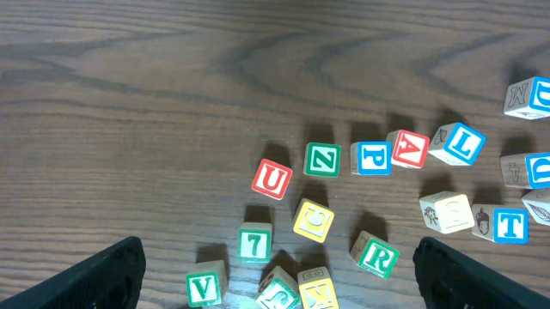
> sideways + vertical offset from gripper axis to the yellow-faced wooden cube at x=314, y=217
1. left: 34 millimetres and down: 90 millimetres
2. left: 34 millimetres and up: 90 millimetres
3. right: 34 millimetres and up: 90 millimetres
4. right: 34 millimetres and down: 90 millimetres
4
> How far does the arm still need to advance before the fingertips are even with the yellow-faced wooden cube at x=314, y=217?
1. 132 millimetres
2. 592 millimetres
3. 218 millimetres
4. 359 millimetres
1
